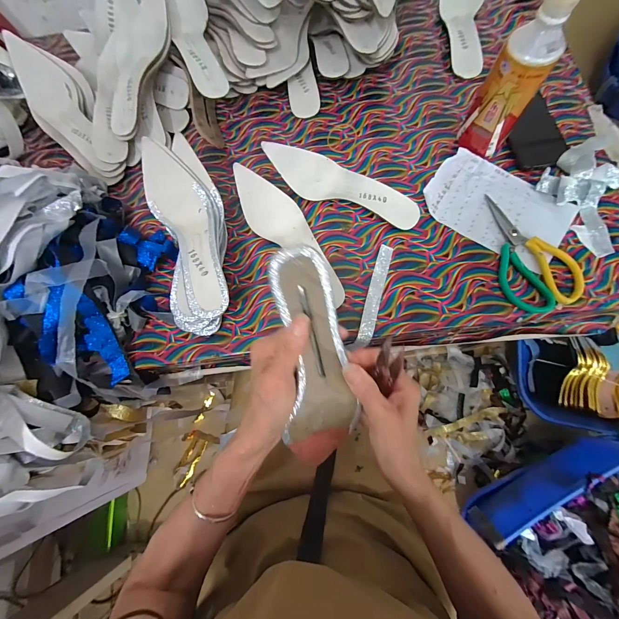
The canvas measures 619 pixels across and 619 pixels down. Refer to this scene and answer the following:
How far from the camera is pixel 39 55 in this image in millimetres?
500

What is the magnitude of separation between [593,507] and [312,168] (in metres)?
1.029

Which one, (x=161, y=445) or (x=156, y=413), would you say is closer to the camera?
(x=156, y=413)

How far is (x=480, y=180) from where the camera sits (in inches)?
17.94

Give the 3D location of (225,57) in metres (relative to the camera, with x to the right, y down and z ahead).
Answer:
(-0.148, -0.439, 0.497)

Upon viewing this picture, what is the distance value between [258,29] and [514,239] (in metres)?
0.559

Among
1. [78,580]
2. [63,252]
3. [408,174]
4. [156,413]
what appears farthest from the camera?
[78,580]

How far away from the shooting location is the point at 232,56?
1.621ft

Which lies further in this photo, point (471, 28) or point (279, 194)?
point (471, 28)

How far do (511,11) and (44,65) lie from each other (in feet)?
2.814

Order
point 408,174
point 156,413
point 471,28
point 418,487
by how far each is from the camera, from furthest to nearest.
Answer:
point 156,413 > point 471,28 > point 408,174 > point 418,487

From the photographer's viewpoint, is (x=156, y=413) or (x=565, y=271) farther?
(x=156, y=413)

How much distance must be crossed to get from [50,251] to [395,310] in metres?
0.487

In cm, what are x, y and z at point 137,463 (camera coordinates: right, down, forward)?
(-59.0, 52.8, 97.4)

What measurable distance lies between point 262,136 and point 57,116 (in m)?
0.383

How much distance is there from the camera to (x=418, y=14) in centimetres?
56.6

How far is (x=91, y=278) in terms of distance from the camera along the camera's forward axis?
1.308 ft

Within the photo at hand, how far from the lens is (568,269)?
41.0cm

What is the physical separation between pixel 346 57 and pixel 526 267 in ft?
1.543

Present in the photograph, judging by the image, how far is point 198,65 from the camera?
476 millimetres

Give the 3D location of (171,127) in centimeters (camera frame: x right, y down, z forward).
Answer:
(-26.0, -34.3, 53.6)

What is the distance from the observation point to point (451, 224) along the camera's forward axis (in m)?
0.444

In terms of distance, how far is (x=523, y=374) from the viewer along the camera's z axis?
102.4 centimetres
